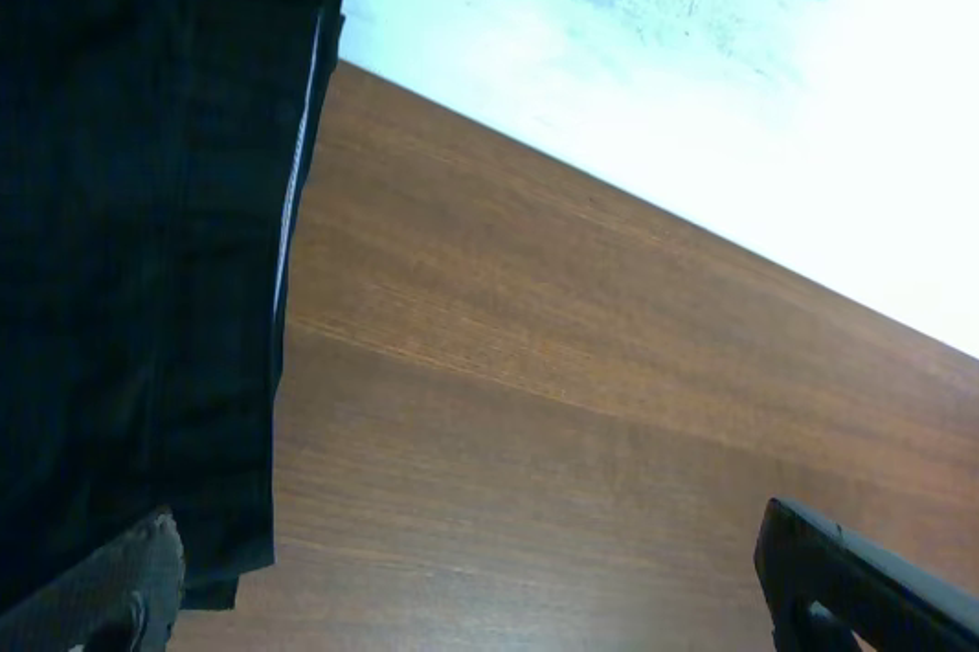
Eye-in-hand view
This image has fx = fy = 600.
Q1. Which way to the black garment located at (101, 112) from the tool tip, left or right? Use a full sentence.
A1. Aligning the TCP with the black garment requires a shift to the left.

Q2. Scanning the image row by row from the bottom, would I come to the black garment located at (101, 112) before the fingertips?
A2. No.

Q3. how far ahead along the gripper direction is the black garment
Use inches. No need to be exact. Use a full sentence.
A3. Ignoring sideways offset, the black garment is ahead of the fingertips along the approach axis by 7 inches.

